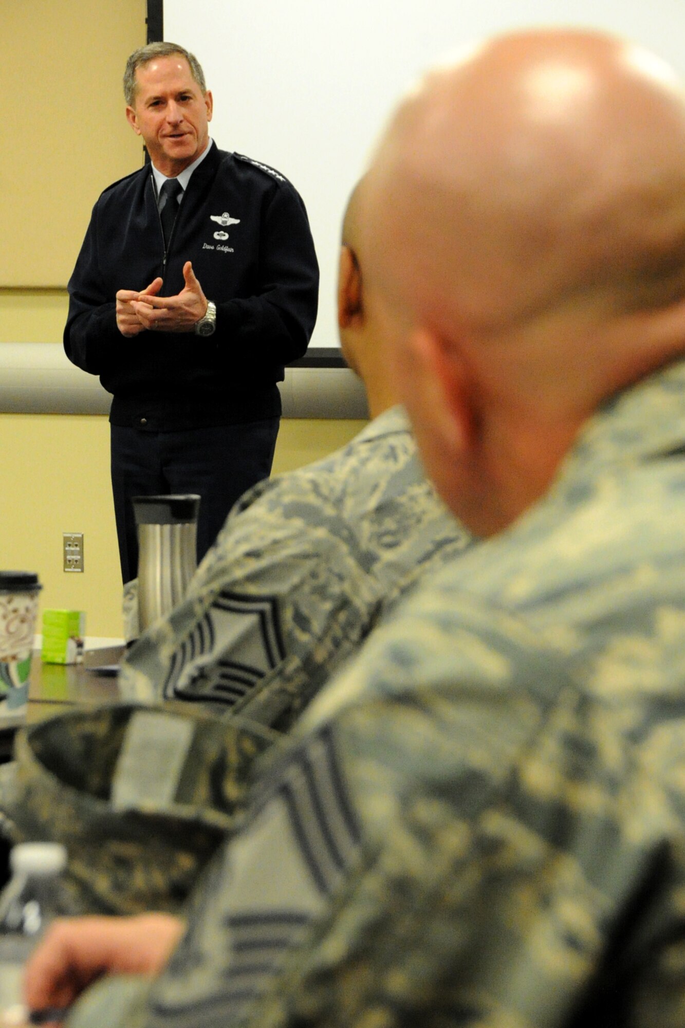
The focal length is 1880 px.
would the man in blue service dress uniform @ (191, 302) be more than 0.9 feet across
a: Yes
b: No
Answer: a: Yes
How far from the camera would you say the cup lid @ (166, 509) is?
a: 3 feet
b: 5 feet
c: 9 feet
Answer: c: 9 feet
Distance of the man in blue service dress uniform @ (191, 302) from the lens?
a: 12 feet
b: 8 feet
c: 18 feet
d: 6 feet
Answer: a: 12 feet
